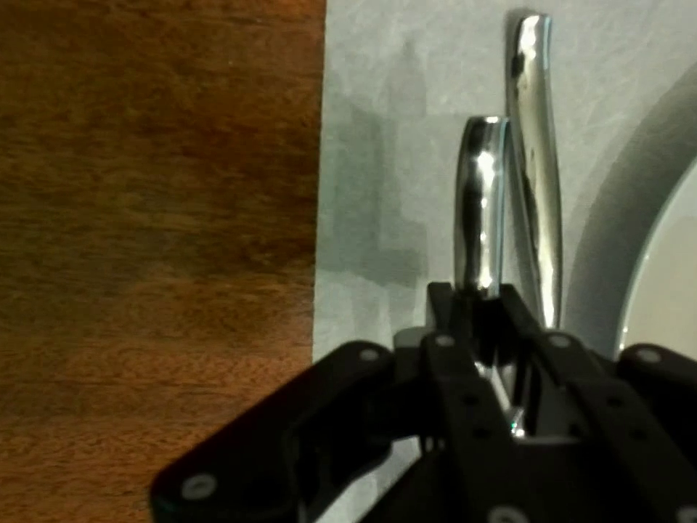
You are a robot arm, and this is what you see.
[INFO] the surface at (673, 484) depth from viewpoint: 7 centimetres
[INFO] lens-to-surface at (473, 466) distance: 8 centimetres
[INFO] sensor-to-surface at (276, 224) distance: 18 centimetres
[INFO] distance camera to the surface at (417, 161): 19 centimetres
